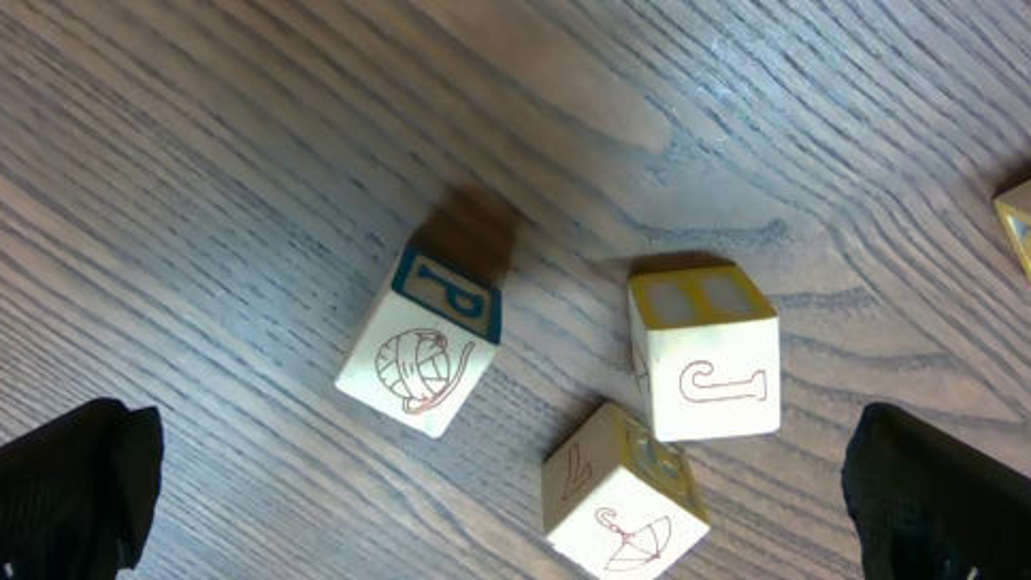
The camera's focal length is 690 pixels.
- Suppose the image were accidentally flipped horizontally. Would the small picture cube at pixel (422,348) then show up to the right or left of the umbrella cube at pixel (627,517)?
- right
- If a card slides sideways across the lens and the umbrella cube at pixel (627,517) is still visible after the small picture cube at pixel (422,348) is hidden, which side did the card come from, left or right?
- left
